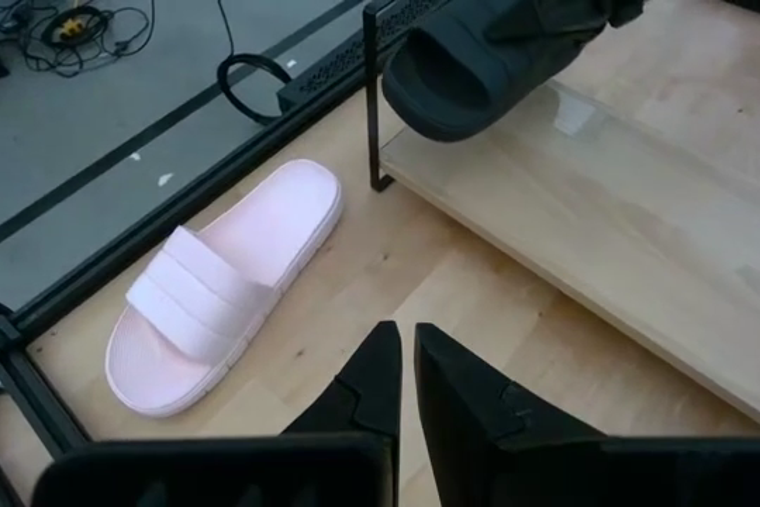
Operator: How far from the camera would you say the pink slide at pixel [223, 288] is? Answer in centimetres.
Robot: Approx. 32.8 centimetres
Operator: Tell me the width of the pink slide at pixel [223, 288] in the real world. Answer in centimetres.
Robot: Approx. 9.7 centimetres
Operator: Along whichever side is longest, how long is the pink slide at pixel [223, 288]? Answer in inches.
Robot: Approx. 9.7 inches
